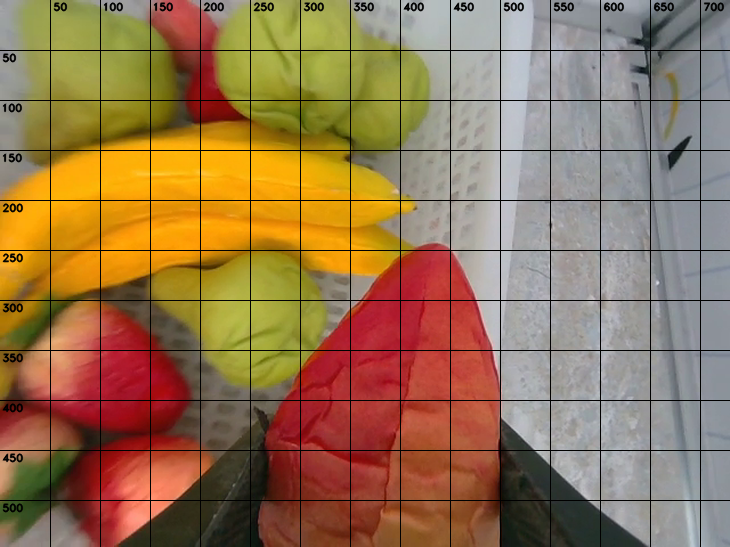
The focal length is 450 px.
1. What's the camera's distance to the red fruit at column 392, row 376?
Roughly 78 mm
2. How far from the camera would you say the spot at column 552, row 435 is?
Roughly 289 mm
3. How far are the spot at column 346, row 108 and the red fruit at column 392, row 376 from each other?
Roughly 159 mm
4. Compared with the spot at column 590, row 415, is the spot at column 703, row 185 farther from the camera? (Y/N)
Y
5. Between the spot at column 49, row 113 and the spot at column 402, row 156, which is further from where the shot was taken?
The spot at column 402, row 156
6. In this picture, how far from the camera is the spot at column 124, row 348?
Roughly 198 mm
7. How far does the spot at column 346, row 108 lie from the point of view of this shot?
Roughly 206 mm
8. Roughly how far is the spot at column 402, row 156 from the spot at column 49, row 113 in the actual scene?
Roughly 180 mm
